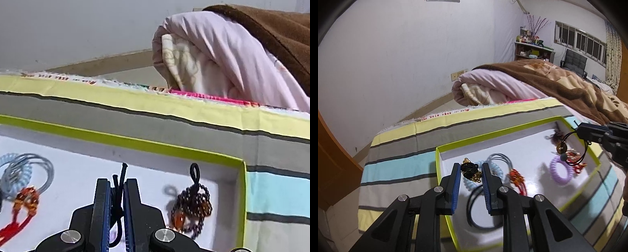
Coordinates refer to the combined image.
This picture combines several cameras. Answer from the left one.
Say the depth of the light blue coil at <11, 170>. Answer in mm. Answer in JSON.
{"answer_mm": 211}

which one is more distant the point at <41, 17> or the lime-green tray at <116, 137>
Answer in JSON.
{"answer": "point at <41, 17>"}

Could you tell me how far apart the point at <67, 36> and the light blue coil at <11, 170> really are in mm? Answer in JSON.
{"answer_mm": 1076}

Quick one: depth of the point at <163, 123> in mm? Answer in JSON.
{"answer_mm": 284}

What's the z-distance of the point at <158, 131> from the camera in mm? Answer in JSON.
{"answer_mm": 276}

